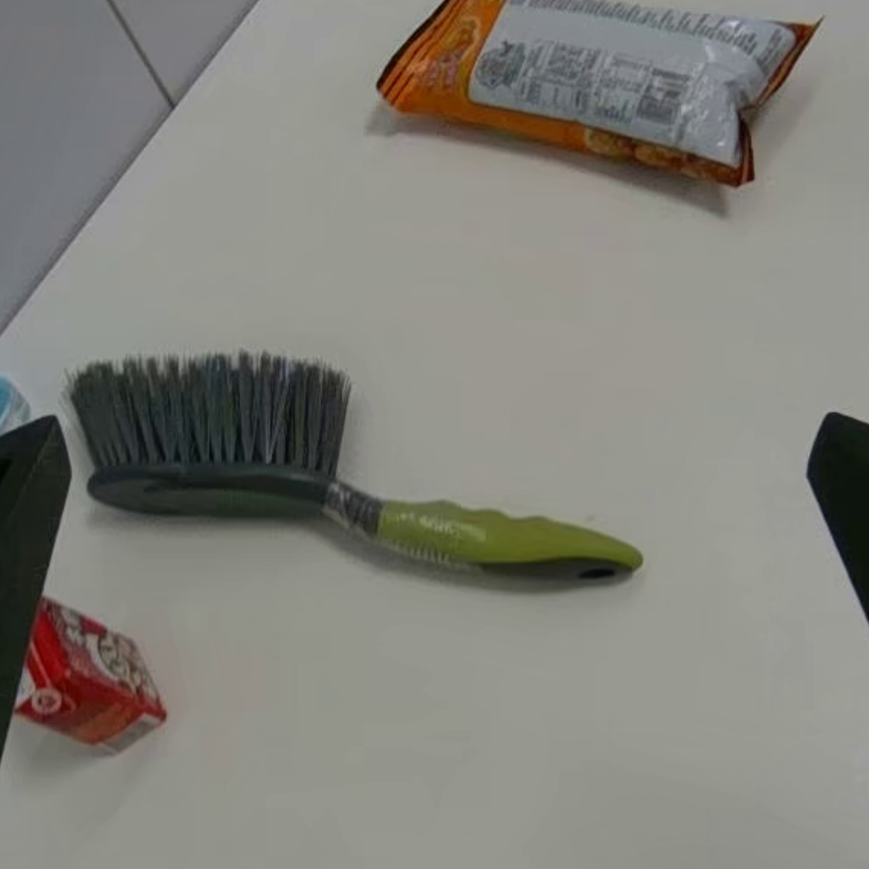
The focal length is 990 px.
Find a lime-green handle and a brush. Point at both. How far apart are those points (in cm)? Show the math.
Lime-green handle: pixel (434, 529), depth ≈ 44.2 cm
Brush: pixel (211, 426), depth ≈ 48.4 cm
Gap across the image ≈ 11.7 cm
Depth gap = 48.4 - 44.2 = 4.2 cm
Straight-line distance = √(gap across the image² + depth gap²) = √(11.7² + 4.2²) = 12.4 cm
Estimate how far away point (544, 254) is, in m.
0.527
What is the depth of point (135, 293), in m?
0.610
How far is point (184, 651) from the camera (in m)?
0.495
